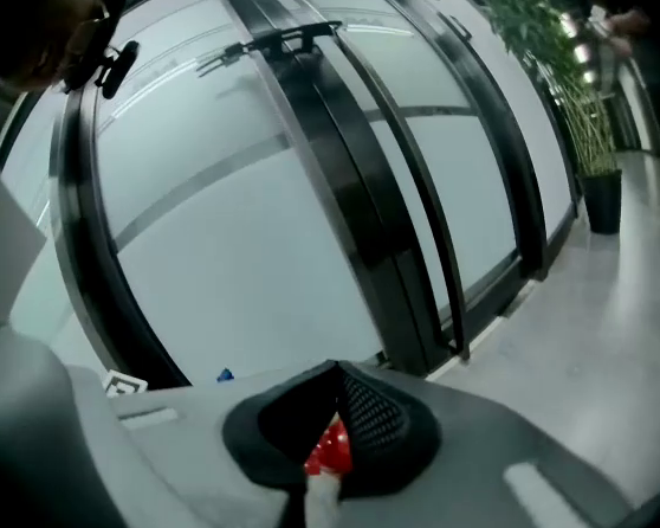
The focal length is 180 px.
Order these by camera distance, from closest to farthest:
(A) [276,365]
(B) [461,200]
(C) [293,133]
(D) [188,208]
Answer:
1. (C) [293,133]
2. (D) [188,208]
3. (A) [276,365]
4. (B) [461,200]

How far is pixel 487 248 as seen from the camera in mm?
549

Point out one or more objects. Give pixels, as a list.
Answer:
- potted plant (563,78)
- red extinguisher (330,449)

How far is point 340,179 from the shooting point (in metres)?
0.42

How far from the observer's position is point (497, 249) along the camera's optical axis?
1.847ft

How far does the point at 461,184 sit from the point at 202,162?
77.9cm

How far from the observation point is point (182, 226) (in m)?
0.37

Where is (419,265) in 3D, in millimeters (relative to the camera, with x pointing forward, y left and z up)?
(482, -259, -3)

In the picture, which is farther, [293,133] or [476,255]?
[476,255]

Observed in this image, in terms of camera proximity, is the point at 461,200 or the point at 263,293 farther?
the point at 461,200

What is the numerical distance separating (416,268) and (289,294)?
361 mm

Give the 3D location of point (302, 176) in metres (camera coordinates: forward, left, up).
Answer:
(0.409, 0.068, 0.210)

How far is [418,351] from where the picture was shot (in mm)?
510

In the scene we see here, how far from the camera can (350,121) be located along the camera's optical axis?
0.41 metres

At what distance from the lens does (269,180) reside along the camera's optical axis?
0.40 m

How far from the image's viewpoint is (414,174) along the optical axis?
1.257 ft

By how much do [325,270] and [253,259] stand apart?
17.4 centimetres

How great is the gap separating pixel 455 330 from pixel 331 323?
1.315ft
